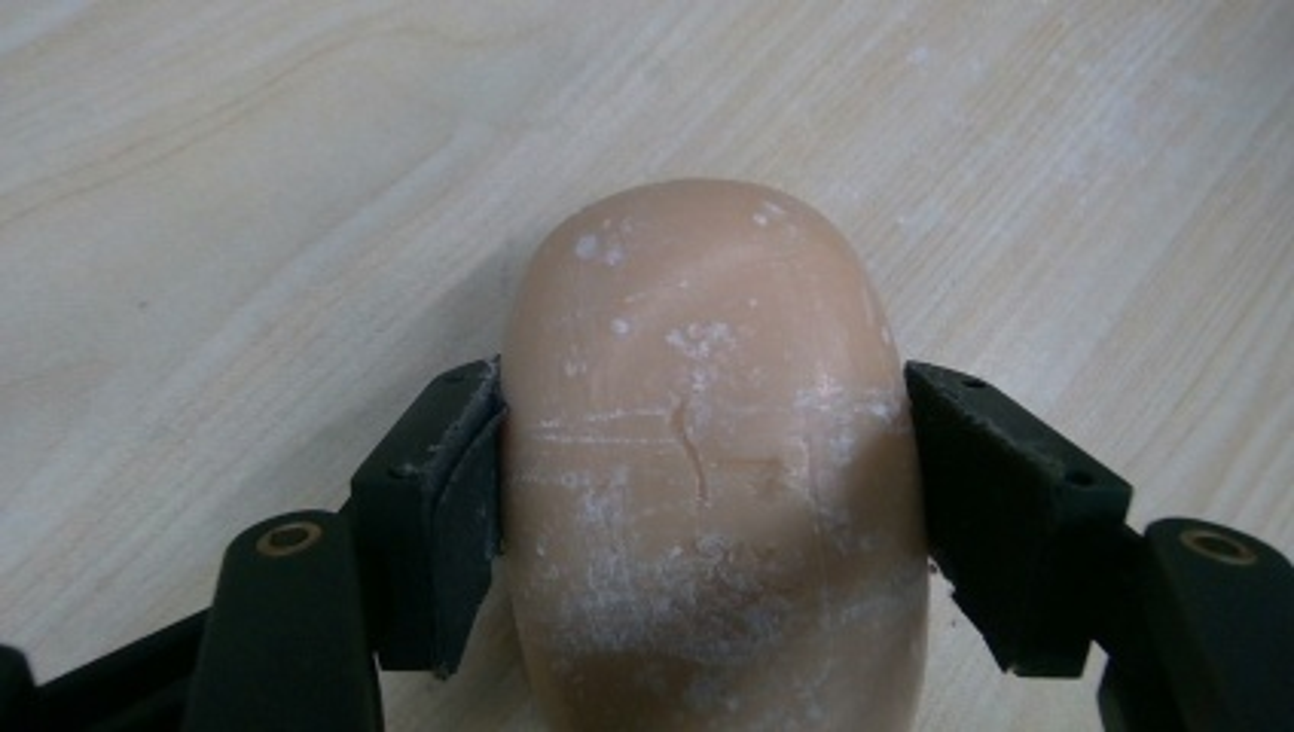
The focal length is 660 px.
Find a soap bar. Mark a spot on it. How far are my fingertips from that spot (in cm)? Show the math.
Where the fingertips would meet: at (707, 404), depth ≈ 11.2 cm
Soap bar: at (715, 541), depth ≈ 7.7 cm
Ahead = object depth − fingertip depth = 7.7 − 11.2 = -3.5 cm
Right of the fingertips ≈ -0.2 cm
Down from the fingertips ≈ 1.4 cm
Distance = √(ahead² + right² + down²) = √((-3.5)² + (-0.2)² + 1.4²) = 3.8 cm
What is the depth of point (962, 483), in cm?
8.1
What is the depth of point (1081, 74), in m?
0.157
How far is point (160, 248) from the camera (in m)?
0.114
